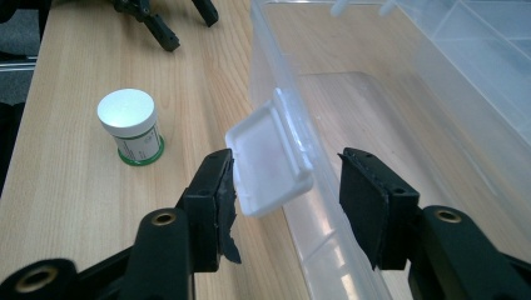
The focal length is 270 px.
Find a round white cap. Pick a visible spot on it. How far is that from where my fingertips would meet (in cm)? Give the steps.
Where the fingertips would meet: pixel (286, 171), depth ≈ 11.2 cm
Round white cap: pixel (125, 108), depth ≈ 20.4 cm
Forward = object depth − fingertip depth = 20.4 − 11.2 = 9.2 cm
Right of the fingertips ≈ -11.4 cm
Down from the fingertips ≈ -4.1 cm
Distance = √(forward² + right² + down²) = √(9.2² + (-11.4)² + (-4.1)²) = 15.2 cm
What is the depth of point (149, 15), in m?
0.297
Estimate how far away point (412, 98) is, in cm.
34.4
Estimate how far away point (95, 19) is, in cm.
35.2
